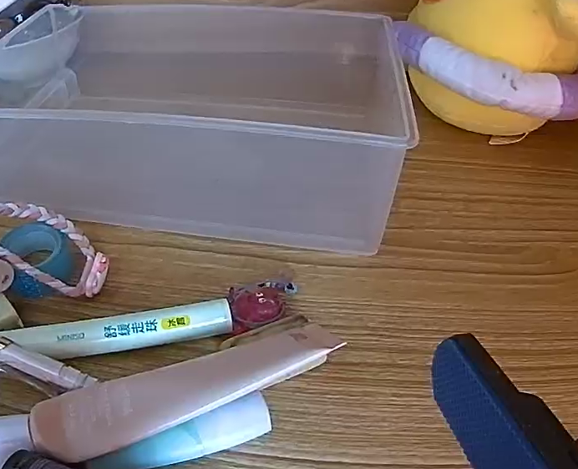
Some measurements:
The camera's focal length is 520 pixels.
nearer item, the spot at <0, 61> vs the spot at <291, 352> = The spot at <291, 352>
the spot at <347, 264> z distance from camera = 10 inches
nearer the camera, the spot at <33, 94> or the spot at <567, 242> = The spot at <567, 242>
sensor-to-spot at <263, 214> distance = 10 inches
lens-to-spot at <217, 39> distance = 14 inches
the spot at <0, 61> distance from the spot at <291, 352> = 10 inches
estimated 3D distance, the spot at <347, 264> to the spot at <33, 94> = 10 inches
